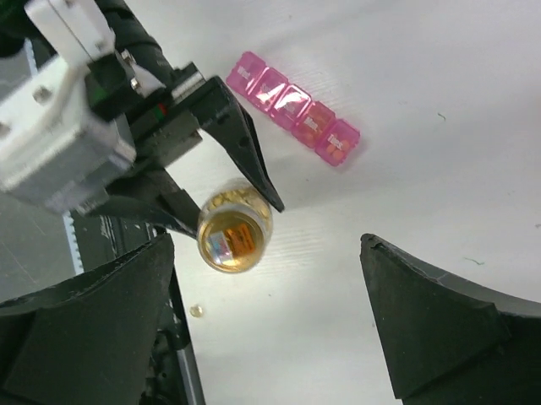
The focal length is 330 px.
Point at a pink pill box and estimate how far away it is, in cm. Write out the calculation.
Position in the image: (310, 121)
Edge pixels: (235, 65), (350, 152)
Size in pixels = √((350 - 235)² + (152 - 65)²) = 144 px
True size ≈ 14.2 cm
Distance from the camera = focal length × true size / size in pixels = 330 × 14.2 / 144 = 32.5 cm
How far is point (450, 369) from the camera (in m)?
0.076
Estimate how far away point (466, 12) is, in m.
0.291
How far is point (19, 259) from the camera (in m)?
0.437
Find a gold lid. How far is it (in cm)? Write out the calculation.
Position in the image: (232, 240)
Edge pixels: (198, 241), (265, 241)
Size in pixels = 265 - 198 = 67 px
True size ≈ 3.8 cm
Distance from the camera = focal length × true size / size in pixels = 330 × 3.8 / 67 = 18.7 cm
